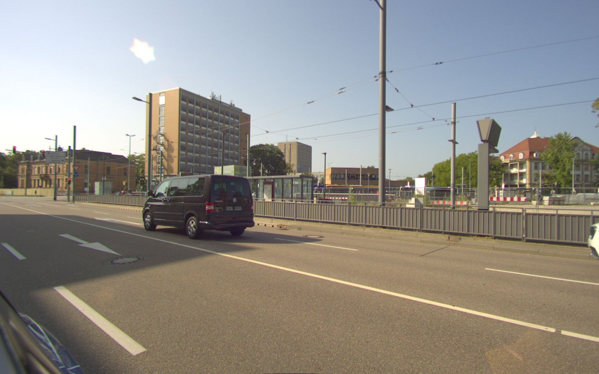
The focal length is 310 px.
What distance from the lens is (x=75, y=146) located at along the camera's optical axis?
125 feet

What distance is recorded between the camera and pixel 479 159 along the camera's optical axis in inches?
377

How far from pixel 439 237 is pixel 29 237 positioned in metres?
13.0

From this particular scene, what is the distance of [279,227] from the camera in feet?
46.0

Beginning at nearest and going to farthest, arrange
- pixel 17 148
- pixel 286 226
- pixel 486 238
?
pixel 486 238, pixel 286 226, pixel 17 148

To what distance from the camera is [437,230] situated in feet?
33.6

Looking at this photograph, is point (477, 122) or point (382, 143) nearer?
point (477, 122)

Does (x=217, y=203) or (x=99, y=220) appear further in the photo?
(x=99, y=220)

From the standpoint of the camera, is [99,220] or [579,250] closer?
[579,250]

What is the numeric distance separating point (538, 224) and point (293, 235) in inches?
291

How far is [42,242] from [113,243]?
2127mm

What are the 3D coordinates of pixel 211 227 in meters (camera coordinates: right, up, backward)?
(-2.33, -1.11, -8.63)

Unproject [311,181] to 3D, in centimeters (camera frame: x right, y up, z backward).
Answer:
(171, 45, -3285)

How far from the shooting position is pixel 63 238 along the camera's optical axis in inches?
376

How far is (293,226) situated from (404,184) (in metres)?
69.7

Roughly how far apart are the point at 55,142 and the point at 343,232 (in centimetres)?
4922

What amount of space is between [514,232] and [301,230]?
742cm

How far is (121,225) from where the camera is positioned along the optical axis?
13543mm

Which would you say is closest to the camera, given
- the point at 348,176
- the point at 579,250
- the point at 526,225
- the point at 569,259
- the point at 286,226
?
the point at 569,259

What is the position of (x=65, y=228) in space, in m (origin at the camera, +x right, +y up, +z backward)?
(-8.85, -1.60, -12.01)

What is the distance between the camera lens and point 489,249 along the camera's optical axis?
8.72 metres

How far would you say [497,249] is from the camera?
28.3 feet

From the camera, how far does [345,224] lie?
1283 centimetres
